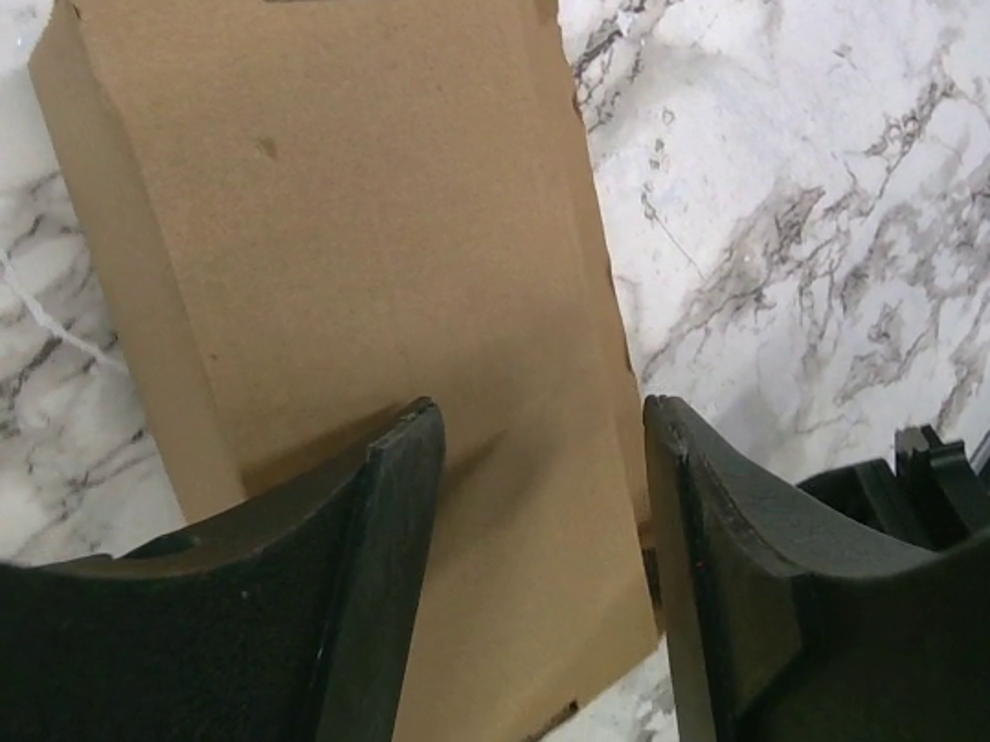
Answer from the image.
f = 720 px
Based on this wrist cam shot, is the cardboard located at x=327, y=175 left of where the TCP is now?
yes
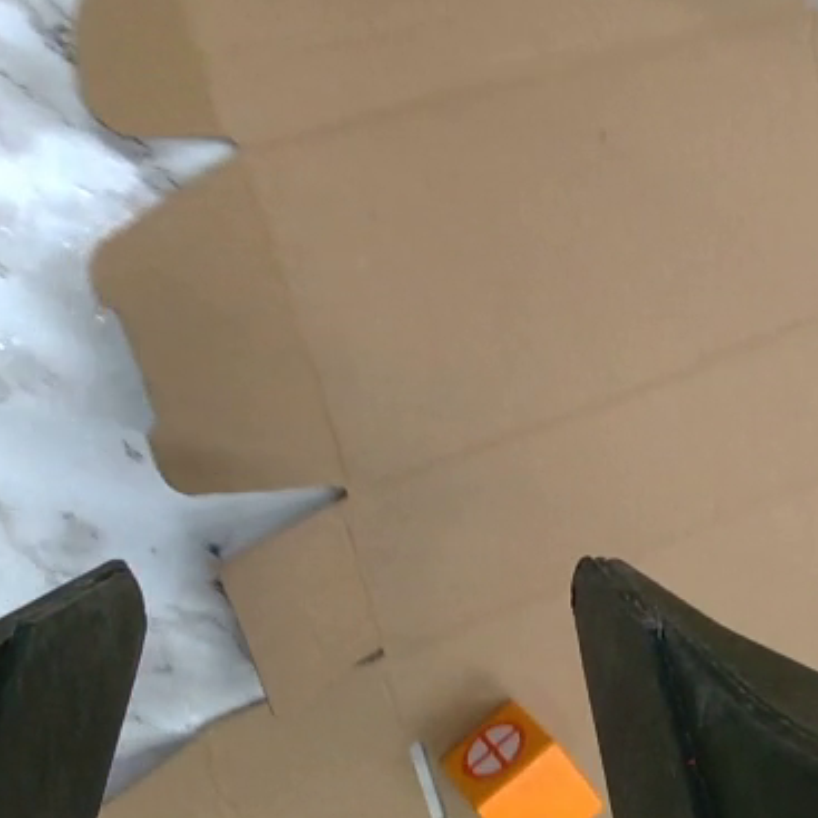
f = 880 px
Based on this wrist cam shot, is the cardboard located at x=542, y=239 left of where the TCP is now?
no
